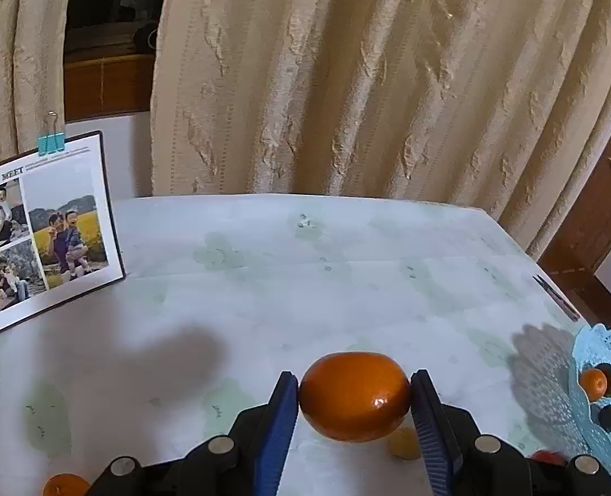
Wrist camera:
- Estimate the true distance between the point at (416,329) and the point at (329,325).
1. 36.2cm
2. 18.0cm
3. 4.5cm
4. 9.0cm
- 4
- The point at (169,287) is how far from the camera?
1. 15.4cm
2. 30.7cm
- 2
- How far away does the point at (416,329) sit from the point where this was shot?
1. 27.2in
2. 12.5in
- 2
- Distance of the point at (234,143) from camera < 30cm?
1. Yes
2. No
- 2
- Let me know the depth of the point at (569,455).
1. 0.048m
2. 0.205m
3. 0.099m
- 2
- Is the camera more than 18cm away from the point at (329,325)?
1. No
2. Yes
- 2
